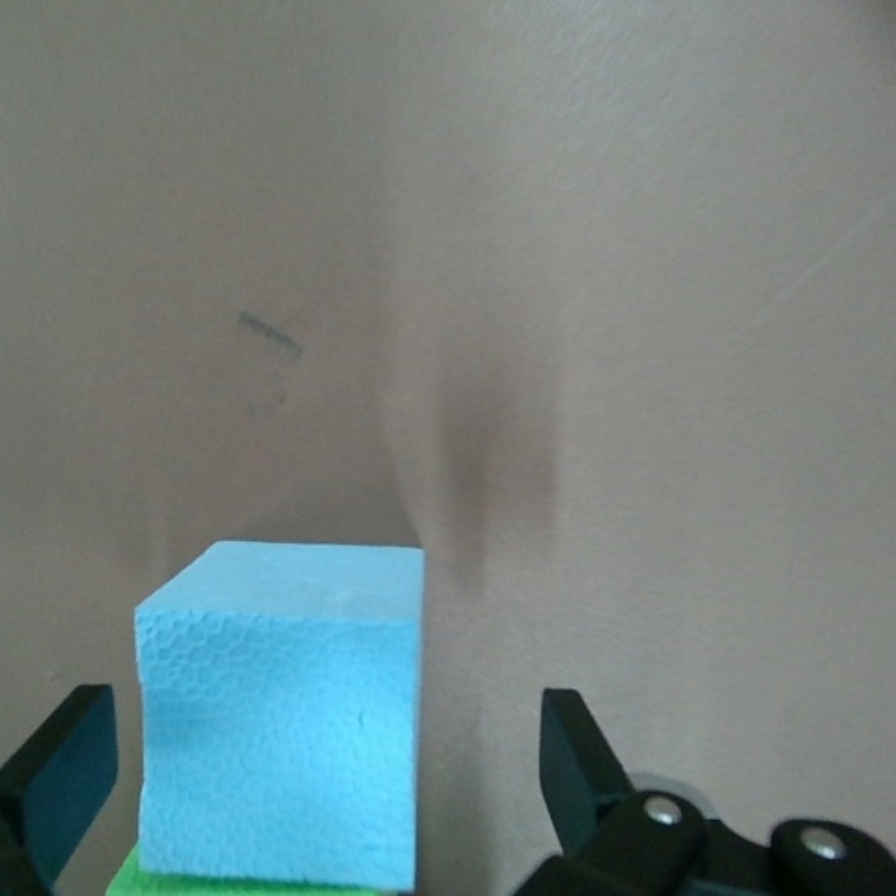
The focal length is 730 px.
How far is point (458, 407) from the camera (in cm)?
19.8
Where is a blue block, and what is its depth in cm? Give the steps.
Pixel: (279, 648)
Edges: (145, 711), (416, 718)
Span in the image = √((416 − 145)² + (718 − 711)²) = 271 px
Actual span ≈ 5.5 cm
Distance = focal length × actual span ÷ span in the image = 730 × 5.5 ÷ 271 = 14.8 cm
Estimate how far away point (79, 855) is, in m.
0.220
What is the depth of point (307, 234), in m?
0.196
